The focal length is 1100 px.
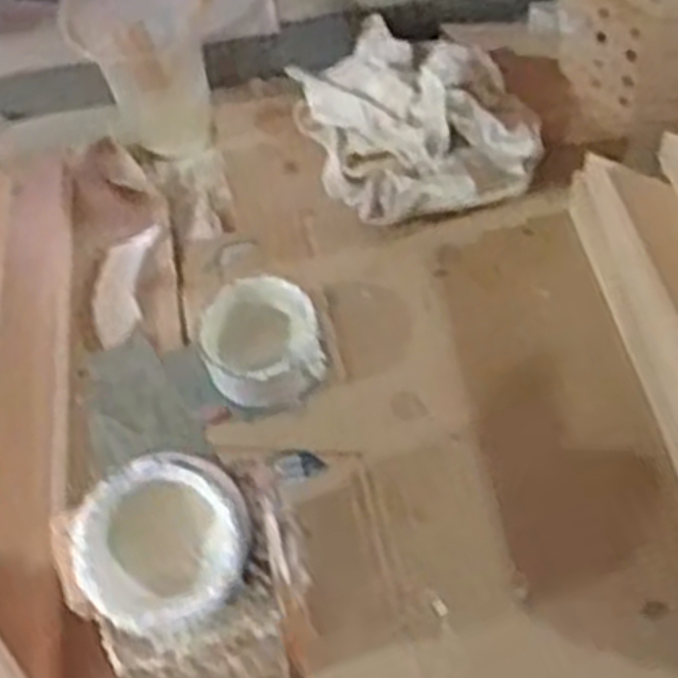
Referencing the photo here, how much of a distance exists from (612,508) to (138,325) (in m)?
0.367

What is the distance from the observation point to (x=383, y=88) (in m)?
0.797

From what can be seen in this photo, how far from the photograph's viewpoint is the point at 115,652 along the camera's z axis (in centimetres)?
60.1

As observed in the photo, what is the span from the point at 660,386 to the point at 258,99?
1.403ft

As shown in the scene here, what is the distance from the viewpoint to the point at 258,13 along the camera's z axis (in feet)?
3.015

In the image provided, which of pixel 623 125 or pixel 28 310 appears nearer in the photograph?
pixel 28 310

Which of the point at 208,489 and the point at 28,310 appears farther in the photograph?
the point at 28,310

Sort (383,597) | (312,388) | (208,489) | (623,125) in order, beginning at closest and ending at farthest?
(208,489) < (383,597) < (312,388) < (623,125)

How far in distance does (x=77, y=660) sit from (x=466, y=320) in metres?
0.355

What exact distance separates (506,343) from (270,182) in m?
0.242

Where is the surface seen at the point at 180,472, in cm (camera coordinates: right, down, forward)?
(-8.0, 6.8, 56.3)

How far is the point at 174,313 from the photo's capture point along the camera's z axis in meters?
0.835

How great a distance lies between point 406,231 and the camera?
0.850 metres

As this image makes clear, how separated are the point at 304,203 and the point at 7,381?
0.270 m

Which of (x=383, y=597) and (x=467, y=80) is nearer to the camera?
(x=383, y=597)

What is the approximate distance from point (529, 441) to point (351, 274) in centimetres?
18.6

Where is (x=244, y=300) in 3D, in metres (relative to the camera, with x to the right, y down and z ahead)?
(-0.068, -0.027, 0.787)

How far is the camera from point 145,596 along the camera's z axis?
0.569 m

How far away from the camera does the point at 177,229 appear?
881mm

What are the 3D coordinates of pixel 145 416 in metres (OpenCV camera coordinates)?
(-0.107, 0.042, 0.610)

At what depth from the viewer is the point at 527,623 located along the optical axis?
709 millimetres

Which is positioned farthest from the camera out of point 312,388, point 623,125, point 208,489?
point 623,125

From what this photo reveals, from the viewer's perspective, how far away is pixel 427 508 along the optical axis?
2.455ft
